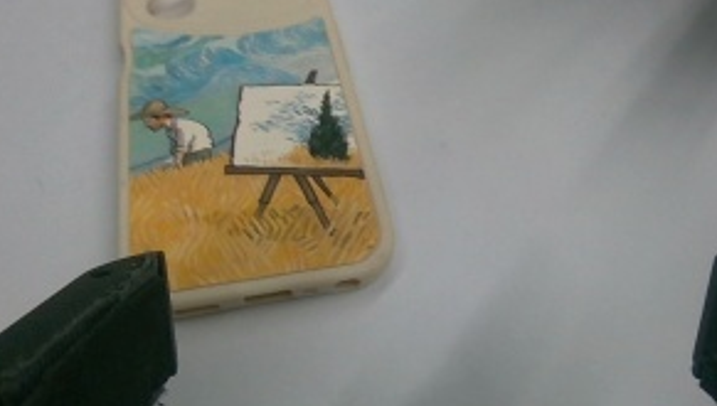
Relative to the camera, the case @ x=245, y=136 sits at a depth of 7.1 inches.
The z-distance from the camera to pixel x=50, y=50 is 8.5 inches.
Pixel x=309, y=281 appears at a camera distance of 6.1 inches.
